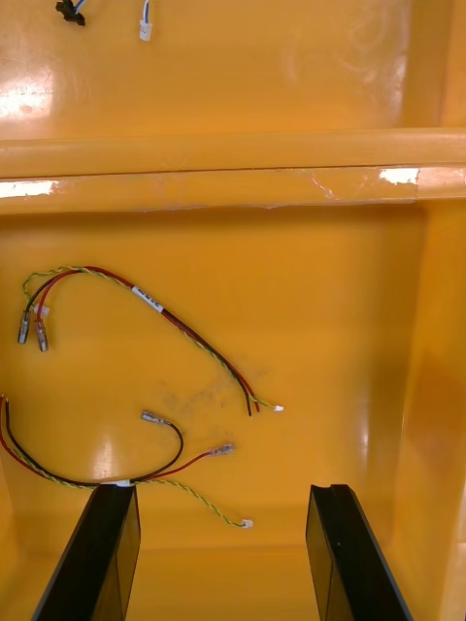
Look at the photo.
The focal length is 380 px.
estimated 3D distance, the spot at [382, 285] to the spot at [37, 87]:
24 cm
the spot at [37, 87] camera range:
21 cm
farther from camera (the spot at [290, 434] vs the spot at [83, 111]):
the spot at [290, 434]
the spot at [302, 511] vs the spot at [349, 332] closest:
the spot at [349, 332]
